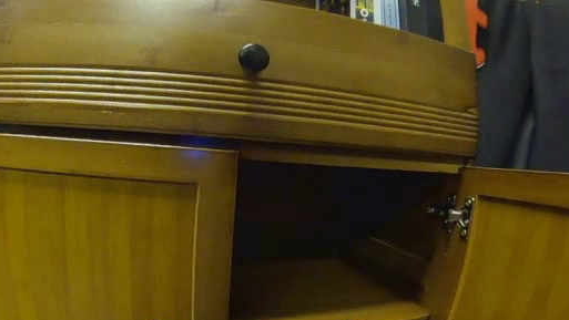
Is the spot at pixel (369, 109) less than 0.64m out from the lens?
yes
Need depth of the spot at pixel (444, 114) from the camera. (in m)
0.337m
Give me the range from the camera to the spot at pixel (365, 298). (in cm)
43.9cm
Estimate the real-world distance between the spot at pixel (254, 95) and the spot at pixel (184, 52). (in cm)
7.1cm
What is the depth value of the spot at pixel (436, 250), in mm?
383mm
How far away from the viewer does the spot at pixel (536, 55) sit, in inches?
24.4in
